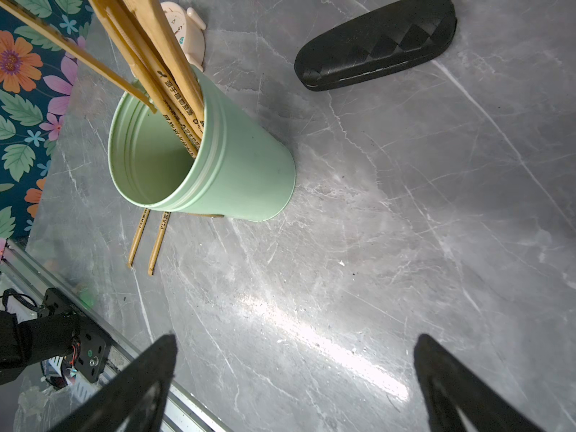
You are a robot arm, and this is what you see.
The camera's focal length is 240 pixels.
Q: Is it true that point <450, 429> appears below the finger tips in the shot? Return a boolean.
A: True
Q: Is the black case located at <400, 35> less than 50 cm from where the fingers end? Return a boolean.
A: True
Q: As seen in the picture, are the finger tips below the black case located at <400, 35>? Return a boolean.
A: True
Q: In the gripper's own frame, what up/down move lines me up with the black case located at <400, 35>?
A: 12.5 cm up
